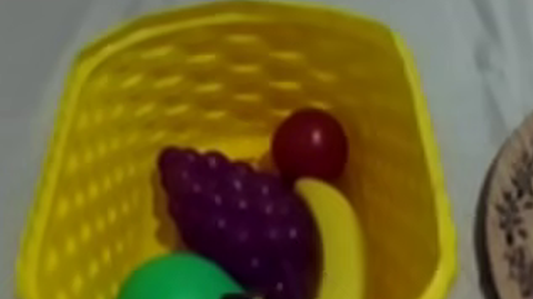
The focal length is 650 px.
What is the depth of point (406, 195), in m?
0.311
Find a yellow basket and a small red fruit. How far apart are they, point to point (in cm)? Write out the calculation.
Yellow basket: at (200, 74), depth: about 40.7 cm
Small red fruit: at (310, 140), depth: about 39.2 cm
Offset across the image: about 7.9 cm
Depth offset = 40.7 - 39.2 = 1.5 cm
Total distance = sqrt(offset across the image^2 + depth offset^2) = sqrt(7.9^2 + 1.5^2) = 8.0 cm
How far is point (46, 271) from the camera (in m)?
0.284
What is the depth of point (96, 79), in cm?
36.9
